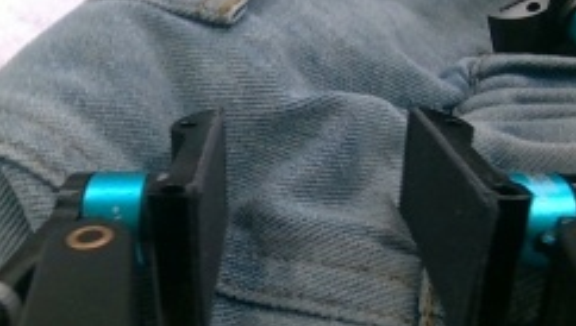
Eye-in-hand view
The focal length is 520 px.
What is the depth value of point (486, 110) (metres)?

The camera is 0.153 m from point (486, 110).

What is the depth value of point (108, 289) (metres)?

The camera is 0.060 m from point (108, 289).

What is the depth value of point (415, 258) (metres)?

The camera is 0.100 m from point (415, 258).

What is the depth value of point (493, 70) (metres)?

The camera is 0.161 m from point (493, 70).

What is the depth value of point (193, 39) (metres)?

The camera is 0.125 m from point (193, 39).

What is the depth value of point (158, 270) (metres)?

The camera is 0.077 m from point (158, 270).

